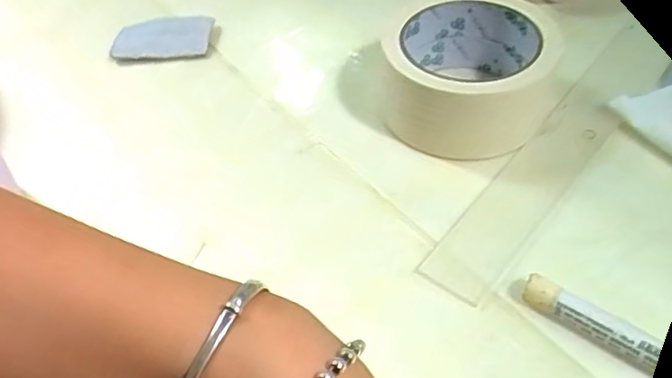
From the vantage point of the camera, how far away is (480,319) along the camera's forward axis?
0.956ft

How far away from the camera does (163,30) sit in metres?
0.450

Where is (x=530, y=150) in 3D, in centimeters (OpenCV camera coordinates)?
(11.1, -2.2, 35.8)

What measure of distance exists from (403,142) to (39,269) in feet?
0.707

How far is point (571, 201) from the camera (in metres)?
0.338

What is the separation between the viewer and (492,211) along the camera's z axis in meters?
0.330

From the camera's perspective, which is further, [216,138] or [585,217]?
[216,138]

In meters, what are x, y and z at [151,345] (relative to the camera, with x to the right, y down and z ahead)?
(-0.055, 0.047, 0.188)

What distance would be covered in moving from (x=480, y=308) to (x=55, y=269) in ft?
0.617

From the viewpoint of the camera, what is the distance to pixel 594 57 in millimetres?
422

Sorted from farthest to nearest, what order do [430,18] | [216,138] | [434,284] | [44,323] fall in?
[216,138]
[430,18]
[434,284]
[44,323]

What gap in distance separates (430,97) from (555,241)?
98mm

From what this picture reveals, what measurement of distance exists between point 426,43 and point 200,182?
17.5 centimetres

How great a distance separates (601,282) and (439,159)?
0.106 m

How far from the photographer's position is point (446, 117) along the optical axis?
333 millimetres

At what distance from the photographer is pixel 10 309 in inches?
7.55

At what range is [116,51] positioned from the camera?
44.6cm

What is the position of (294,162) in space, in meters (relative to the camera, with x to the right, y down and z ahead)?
(-0.026, -0.017, 0.391)

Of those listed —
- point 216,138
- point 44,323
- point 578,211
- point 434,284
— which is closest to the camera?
point 44,323

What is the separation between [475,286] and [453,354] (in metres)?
0.037

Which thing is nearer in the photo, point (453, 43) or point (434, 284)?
point (434, 284)

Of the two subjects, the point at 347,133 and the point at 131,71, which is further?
the point at 131,71

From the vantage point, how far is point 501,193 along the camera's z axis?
0.337 meters
